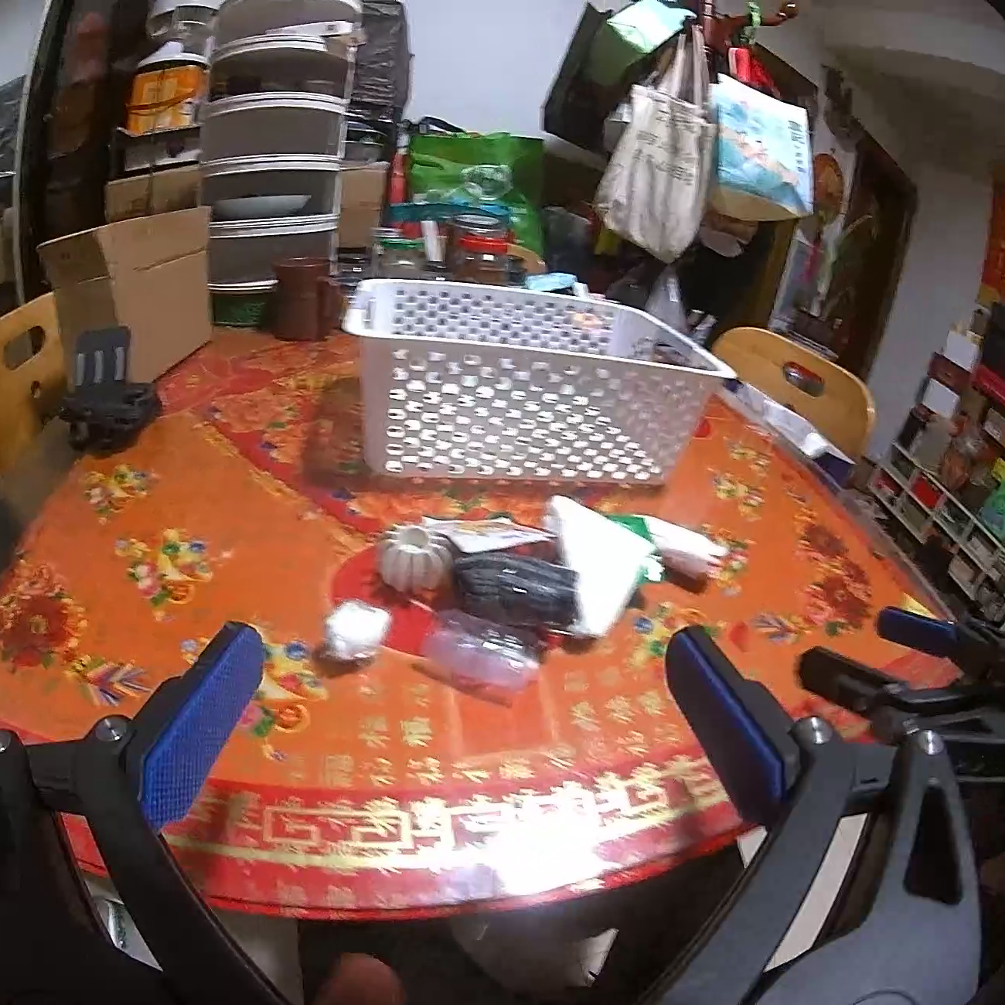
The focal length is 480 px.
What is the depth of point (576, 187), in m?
1.278
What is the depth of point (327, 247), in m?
0.683
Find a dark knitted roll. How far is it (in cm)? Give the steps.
Position in the image: (516, 588)
Opposite edges: (452, 575), (576, 603)
Span in pixels = √((576 − 452)² + (603 − 575)²) = 127 px
Actual span ≈ 6.7 cm
Distance from the camera = focal length × actual span ÷ span in pixels = 480 × 6.7 ÷ 127 = 25.3 cm
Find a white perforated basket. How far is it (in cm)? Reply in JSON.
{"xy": [516, 403], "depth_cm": 32.3}
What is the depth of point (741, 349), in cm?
83.3
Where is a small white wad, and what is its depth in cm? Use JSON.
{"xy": [358, 631], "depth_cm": 22.5}
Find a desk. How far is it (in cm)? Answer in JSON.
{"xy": [91, 557], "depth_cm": 25.4}
